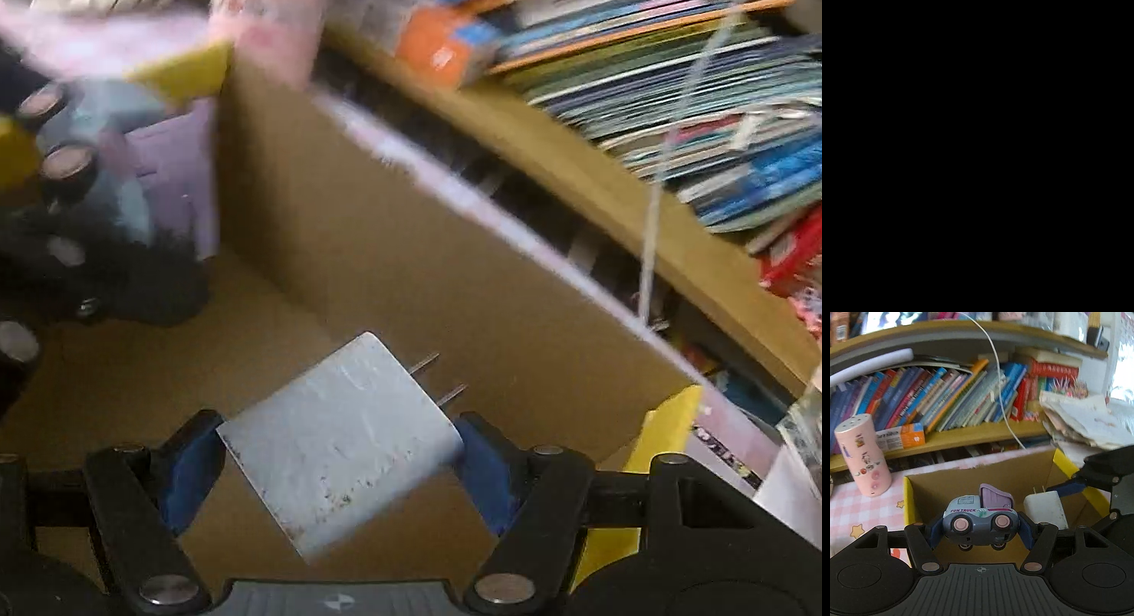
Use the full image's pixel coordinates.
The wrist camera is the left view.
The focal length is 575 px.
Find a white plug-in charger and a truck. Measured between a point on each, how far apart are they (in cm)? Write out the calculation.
White plug-in charger: pixel (344, 442), depth ~ 12.7 cm
Truck: pixel (155, 160), depth ~ 12.5 cm
Difference across the image ~ 7.8 cm
Depth difference = 12.7 - 12.5 = 0.2 cm
Straight-line distance = sqrt(difference across the image**2 + depth difference**2) = sqrt(7.8**2 + 0.2**2) = 7.8 cm
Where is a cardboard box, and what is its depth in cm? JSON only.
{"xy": [430, 237], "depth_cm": 21.2}
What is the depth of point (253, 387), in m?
0.265
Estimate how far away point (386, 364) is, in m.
0.138
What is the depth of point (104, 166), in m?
0.115
